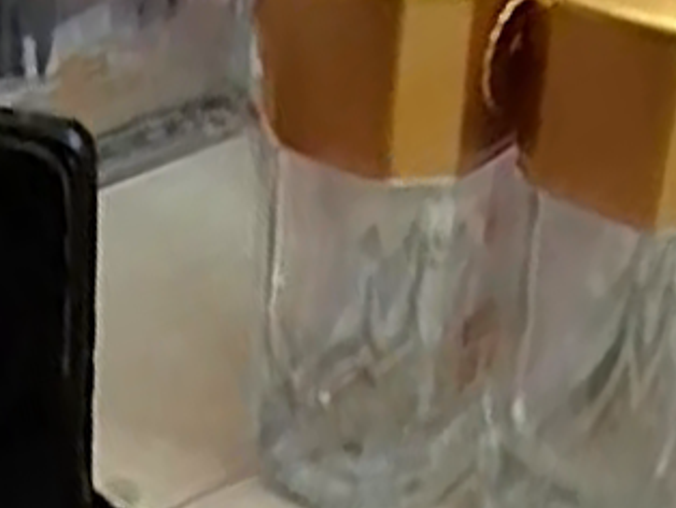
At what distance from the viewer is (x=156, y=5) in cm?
55.9

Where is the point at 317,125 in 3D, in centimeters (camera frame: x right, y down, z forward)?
(-0.4, -2.7, 35.5)

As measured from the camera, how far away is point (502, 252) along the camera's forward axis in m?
0.37

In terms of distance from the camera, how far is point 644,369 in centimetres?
39.1

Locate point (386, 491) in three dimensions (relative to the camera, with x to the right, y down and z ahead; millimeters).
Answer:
(12, 57, 402)

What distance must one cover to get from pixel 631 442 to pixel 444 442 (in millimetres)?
45

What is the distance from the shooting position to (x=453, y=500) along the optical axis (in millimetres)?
405

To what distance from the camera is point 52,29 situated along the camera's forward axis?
0.54 m

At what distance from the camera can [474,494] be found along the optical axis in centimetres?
41.0

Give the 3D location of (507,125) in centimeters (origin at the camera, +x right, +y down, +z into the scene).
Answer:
(3.7, -2.8, 36.3)

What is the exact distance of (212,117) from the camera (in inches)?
22.46

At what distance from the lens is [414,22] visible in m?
0.33

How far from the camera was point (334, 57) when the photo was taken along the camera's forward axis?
346 millimetres
